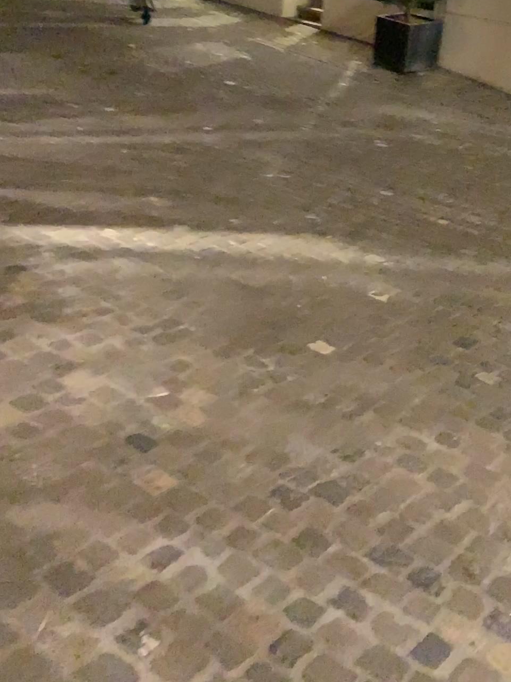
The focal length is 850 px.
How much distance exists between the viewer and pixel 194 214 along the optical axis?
4418 mm

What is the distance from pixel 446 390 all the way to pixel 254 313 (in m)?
0.83

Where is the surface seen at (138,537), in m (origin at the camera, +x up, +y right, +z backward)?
(-0.46, -0.27, -2.08)

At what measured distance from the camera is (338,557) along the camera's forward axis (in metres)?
2.09

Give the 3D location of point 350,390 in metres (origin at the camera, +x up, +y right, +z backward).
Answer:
(-0.16, 0.32, -2.91)

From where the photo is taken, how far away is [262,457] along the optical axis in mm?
2462

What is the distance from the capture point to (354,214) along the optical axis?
15.6 feet

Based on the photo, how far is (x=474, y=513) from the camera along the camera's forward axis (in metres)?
2.31

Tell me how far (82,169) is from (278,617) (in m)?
3.48

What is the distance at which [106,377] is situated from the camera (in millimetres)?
2787

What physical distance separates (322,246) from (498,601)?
247 centimetres

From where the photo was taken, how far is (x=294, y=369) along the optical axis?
2990mm

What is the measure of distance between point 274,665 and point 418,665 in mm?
300

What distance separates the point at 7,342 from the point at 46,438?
2.05 ft

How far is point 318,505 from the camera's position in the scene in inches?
89.7

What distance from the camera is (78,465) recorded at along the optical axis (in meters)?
2.33

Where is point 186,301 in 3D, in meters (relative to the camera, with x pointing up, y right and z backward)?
(0.16, -0.27, -3.41)
